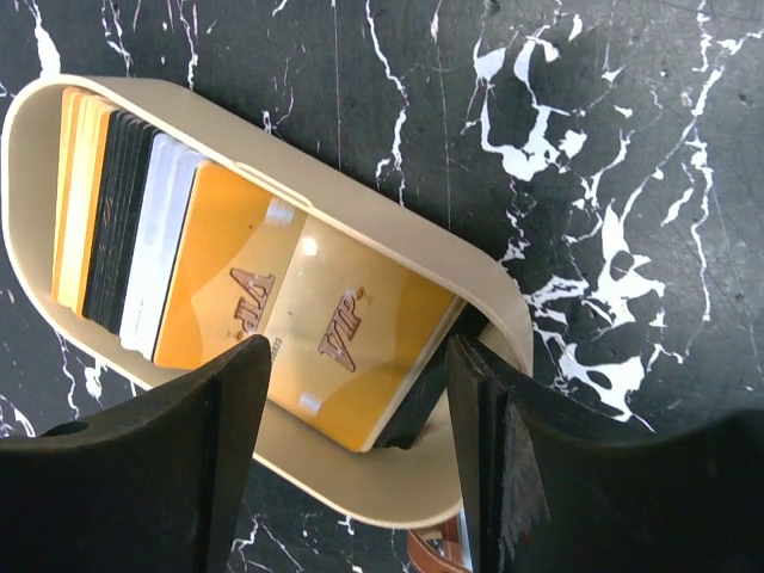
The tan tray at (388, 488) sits 6.2 centimetres from the gripper's fingertips.
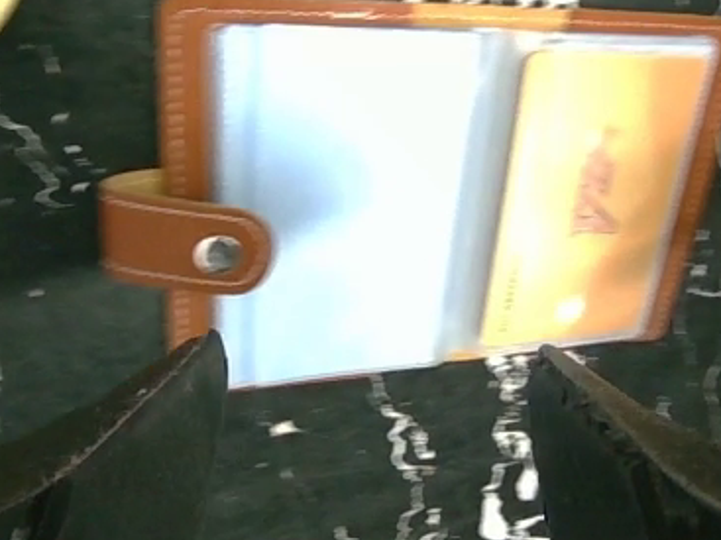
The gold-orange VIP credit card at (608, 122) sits 10.1 centimetres from the gripper's fingertips.
